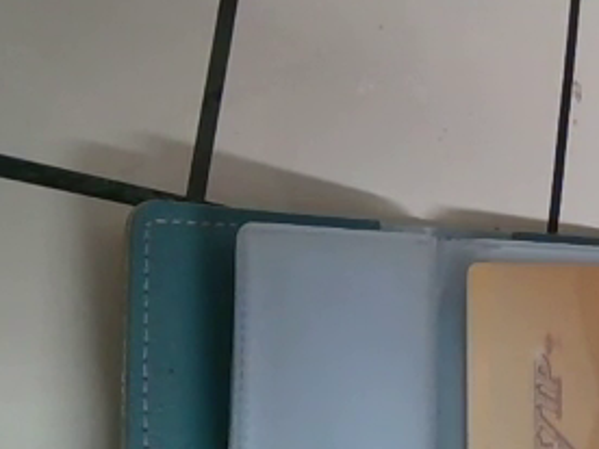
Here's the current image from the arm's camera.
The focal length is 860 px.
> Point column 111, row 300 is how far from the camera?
approx. 16.6 centimetres
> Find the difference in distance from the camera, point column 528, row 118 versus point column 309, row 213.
approx. 3.2 centimetres
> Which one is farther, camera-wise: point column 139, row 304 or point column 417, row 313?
point column 417, row 313
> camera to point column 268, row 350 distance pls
approx. 16.2 centimetres
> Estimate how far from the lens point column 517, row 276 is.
approx. 20.1 centimetres
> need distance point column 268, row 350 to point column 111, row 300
approx. 3.0 centimetres
